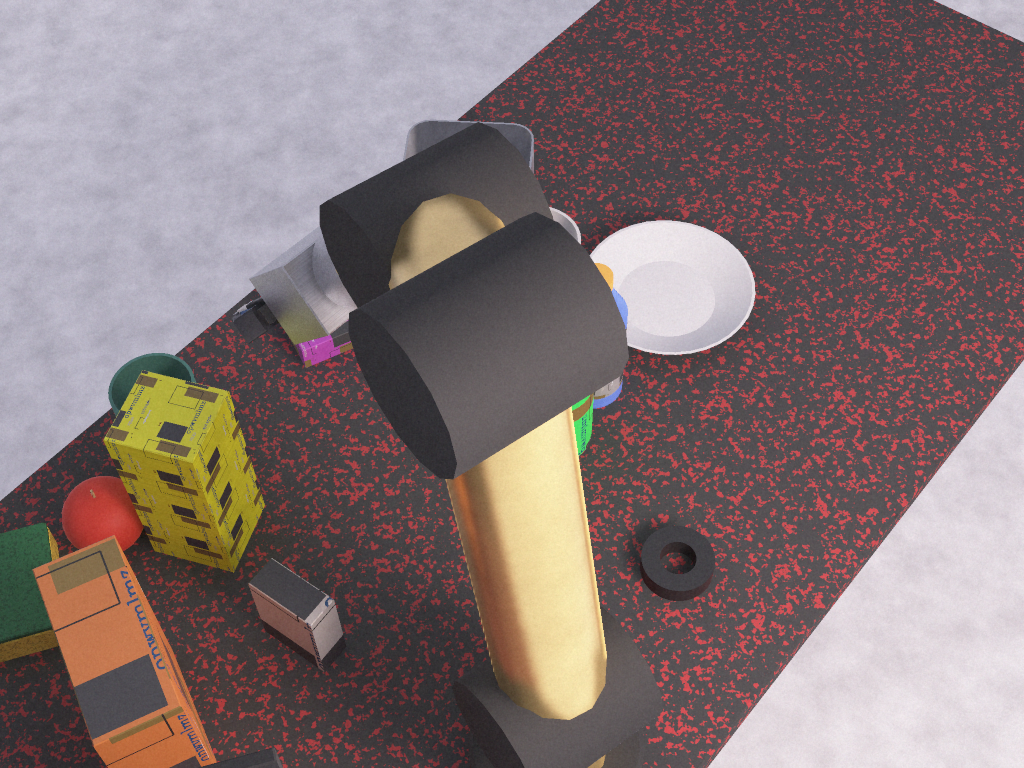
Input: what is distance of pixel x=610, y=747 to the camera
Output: 1.026 m
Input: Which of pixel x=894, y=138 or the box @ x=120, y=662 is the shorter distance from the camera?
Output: the box @ x=120, y=662
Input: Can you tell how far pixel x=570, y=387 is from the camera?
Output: 0.763 m
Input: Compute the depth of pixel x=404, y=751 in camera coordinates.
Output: 1.154 m
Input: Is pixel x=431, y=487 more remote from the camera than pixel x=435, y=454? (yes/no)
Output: yes
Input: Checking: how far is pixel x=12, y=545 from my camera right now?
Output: 1.229 m
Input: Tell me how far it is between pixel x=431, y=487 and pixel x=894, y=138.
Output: 0.665 m
